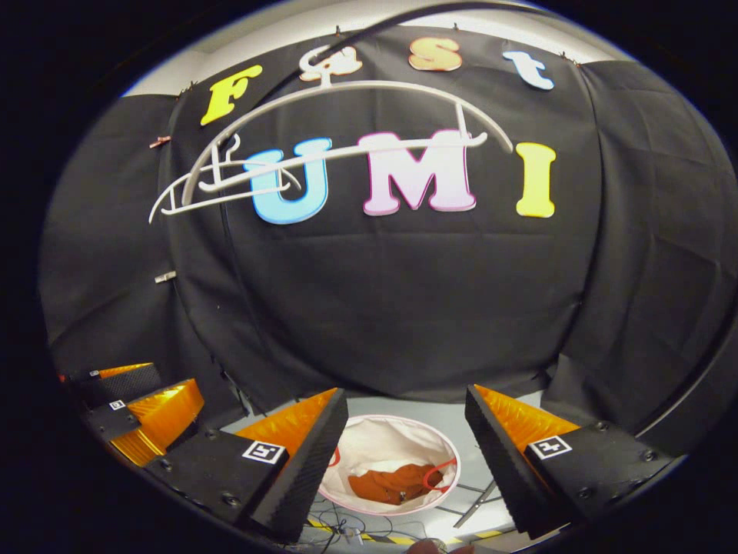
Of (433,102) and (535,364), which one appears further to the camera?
(535,364)

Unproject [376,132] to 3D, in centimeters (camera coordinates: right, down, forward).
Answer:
(0.5, -50.9, 64.6)

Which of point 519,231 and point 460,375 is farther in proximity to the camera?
point 460,375

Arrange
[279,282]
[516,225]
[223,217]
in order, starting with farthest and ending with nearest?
[279,282] → [516,225] → [223,217]

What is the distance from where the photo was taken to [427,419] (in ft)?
3.143

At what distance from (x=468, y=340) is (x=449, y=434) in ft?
1.803

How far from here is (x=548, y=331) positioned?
0.807m

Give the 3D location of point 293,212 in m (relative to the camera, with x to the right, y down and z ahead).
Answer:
(-0.248, -0.233, 0.745)

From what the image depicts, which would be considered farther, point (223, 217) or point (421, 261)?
point (421, 261)

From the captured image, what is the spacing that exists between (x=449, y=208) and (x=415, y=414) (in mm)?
1027

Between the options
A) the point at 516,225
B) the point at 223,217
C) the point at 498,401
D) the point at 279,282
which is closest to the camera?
the point at 498,401

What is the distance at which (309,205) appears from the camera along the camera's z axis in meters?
0.733

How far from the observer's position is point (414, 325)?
836 mm

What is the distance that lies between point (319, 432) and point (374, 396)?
3.844ft

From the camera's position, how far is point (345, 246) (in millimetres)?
764

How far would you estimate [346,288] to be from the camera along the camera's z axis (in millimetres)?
812

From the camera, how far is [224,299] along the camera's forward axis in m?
0.835

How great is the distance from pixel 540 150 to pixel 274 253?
0.997m

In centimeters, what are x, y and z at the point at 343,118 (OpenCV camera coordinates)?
(-10.5, -57.8, 63.7)

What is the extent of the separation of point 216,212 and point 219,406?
3.486 feet

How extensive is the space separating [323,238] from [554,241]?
795 millimetres

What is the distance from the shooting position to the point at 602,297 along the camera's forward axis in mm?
653

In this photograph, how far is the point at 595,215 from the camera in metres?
0.614
